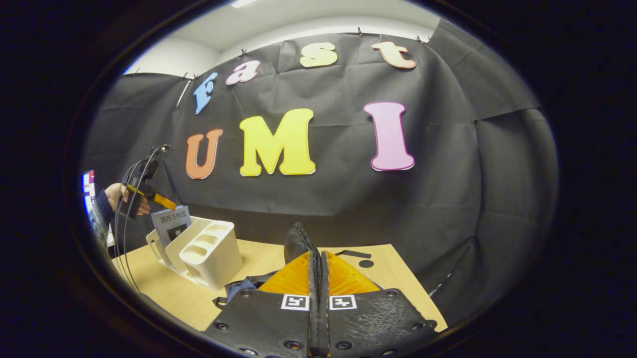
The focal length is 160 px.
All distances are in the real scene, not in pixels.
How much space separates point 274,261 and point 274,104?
0.744 meters

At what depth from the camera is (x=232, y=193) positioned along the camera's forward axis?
69.4 centimetres

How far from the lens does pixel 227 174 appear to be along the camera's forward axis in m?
0.694

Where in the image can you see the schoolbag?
(298, 243)

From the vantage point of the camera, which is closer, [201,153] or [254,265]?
[254,265]

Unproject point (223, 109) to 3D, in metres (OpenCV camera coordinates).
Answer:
(-0.491, -0.520, 0.670)

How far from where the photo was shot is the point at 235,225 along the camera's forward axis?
2.370 feet

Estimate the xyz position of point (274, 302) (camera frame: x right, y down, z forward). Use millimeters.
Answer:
(-20, 61, 63)

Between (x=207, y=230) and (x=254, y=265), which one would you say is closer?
(x=207, y=230)

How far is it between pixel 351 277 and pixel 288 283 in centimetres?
4.1

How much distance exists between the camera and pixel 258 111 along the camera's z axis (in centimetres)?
62.7

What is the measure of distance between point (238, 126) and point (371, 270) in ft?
2.899

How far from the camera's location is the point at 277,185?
638 millimetres

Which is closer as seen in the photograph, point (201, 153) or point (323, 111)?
point (323, 111)

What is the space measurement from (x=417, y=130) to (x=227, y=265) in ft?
2.724

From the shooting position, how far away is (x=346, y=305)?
60mm

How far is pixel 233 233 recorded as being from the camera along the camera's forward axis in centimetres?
46.7

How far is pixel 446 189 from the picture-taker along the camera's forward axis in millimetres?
483
